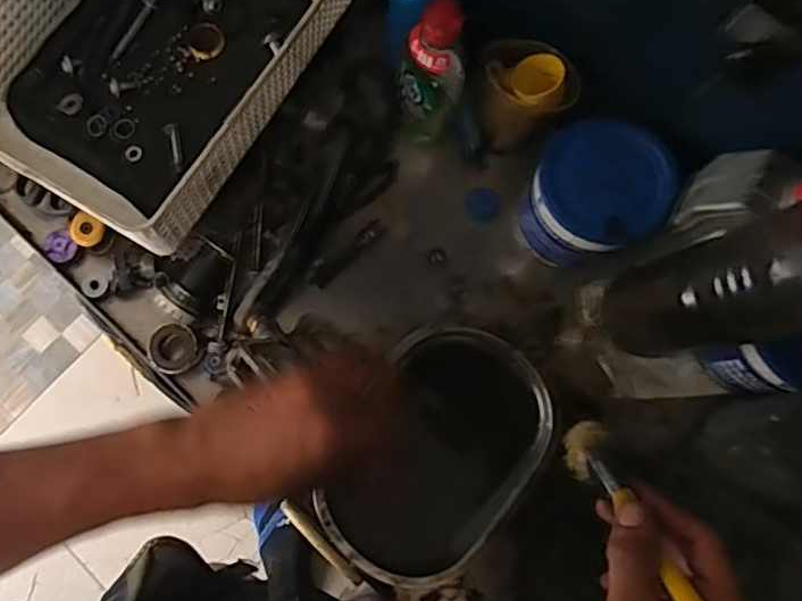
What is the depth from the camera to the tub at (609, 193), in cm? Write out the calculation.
Edges: (525, 193), (678, 192)
Physical size across the view ≈ 12.9 cm
Size in the image = √((678 - 525)² + (193 - 192)²) = 153 px
Focal length ≈ 640 px
Distance = focal length × physical size / size in the image = 640 × 12.9 / 153 = 54.0 cm
